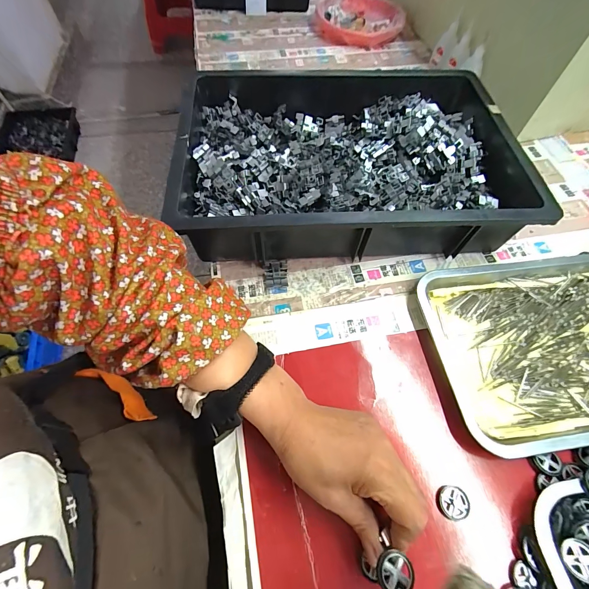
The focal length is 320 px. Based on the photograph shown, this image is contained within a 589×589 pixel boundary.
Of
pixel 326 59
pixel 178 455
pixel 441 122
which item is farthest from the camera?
pixel 326 59

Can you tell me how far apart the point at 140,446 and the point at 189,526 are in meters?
0.083

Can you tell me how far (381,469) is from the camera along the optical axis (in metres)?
0.237

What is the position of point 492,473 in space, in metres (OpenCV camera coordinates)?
(0.195, 0.176, 0.312)

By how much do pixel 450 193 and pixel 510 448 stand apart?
32.4 cm

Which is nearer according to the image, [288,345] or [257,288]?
[288,345]

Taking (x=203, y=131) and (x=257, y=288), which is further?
(x=203, y=131)

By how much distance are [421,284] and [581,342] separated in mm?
197

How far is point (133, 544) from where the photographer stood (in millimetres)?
231

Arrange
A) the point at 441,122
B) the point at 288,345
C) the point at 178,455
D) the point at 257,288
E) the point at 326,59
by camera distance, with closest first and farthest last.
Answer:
the point at 178,455, the point at 288,345, the point at 257,288, the point at 441,122, the point at 326,59

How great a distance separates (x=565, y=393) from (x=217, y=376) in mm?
372

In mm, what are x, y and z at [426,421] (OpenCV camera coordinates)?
(137, 132, 330)

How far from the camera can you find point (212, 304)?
25.2 centimetres

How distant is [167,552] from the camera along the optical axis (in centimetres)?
25.0

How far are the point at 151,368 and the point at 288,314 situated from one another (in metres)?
0.176

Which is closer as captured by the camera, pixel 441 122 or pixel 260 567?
pixel 260 567

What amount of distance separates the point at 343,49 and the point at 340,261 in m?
0.596

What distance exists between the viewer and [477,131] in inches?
19.03

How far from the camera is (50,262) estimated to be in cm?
19.5

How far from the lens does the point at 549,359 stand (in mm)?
366

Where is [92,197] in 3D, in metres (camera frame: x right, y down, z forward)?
(-0.154, -0.074, 0.241)

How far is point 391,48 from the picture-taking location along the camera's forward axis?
0.740 metres

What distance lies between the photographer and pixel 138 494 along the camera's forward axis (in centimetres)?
25.5
